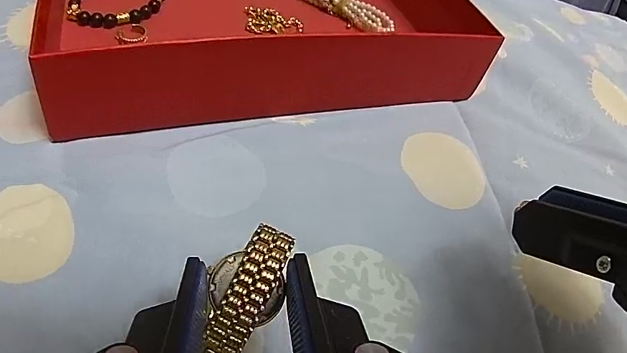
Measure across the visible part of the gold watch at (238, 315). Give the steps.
True span ≈ 1.3 cm
Opposite edges: (218, 305), (258, 325)
Span in the image = √((258 − 218)² + (325 − 305)²) = 45 px
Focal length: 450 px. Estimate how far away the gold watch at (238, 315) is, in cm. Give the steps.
Depth = focal length × true span ÷ span in the image = 450 × 1.3 ÷ 45 = 13.0 cm
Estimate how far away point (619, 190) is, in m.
0.226
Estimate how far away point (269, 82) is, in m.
0.197
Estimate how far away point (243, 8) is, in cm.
27.6
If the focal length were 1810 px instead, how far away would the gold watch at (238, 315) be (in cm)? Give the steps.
Depth = focal length × true span ÷ span in the image = 1810 × 1.3 ÷ 45 = 52.3 cm
